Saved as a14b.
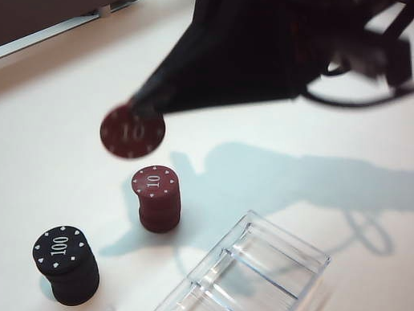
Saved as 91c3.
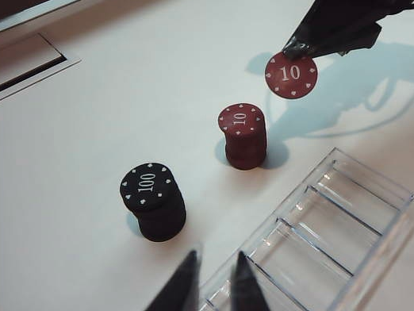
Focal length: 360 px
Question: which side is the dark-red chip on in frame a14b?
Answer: left

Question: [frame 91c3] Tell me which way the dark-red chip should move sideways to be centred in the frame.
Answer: left

